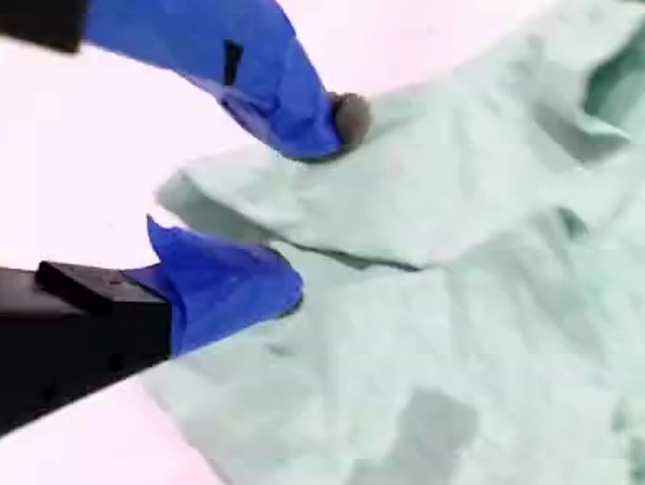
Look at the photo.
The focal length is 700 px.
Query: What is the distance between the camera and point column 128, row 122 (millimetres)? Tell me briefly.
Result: The distance from the camera to point column 128, row 122 is 392 millimetres.
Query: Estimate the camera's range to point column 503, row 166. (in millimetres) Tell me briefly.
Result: The camera sees point column 503, row 166 at a depth of 198 millimetres.
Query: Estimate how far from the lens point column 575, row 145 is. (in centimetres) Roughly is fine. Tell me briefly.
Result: The camera is separated from point column 575, row 145 by 18 centimetres.
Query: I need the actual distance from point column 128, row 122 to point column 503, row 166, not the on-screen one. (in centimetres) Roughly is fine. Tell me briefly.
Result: Measured point to point, point column 128, row 122 and point column 503, row 166 are 25 centimetres apart.
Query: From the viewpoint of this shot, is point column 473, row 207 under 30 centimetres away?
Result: yes
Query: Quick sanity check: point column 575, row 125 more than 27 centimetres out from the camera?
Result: no
